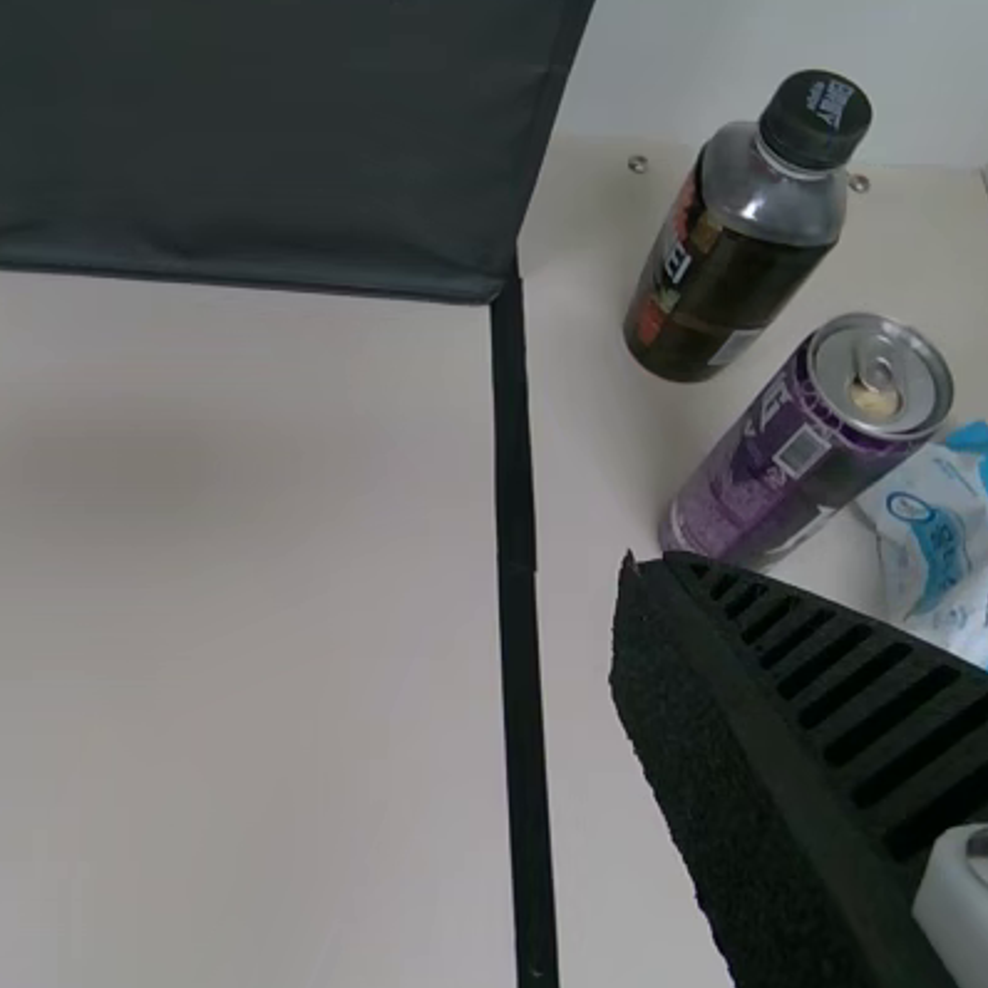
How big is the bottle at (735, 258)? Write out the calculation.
Real size ≈ 16.3 cm
Opposite edges: (672, 379), (833, 74)
Apparent size = √((833 − 672)² + (379 − 74)²) = 345 px
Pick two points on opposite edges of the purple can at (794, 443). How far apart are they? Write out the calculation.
Real size ≈ 5.2 cm
Opposite edges: (754, 403), (850, 499)
Apparent size = √((850 − 754)² + (499 − 403)²) = 136 px
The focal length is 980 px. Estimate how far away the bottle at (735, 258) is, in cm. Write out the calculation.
Distance = focal length × real size / apparent size = 980 × 16.3 / 345 = 46.3 cm
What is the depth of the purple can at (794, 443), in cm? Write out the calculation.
Distance = focal length × real size / apparent size = 980 × 5.2 / 136 = 37.5 cm
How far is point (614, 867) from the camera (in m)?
0.419
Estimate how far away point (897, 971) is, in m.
0.060
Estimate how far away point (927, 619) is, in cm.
43.7
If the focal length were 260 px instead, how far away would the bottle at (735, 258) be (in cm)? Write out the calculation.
Distance = focal length × real size / apparent size = 260 × 16.3 / 345 = 12.3 cm
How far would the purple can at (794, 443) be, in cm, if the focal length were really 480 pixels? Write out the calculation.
Distance = focal length × real size / apparent size = 480 × 5.2 / 136 = 18.4 cm
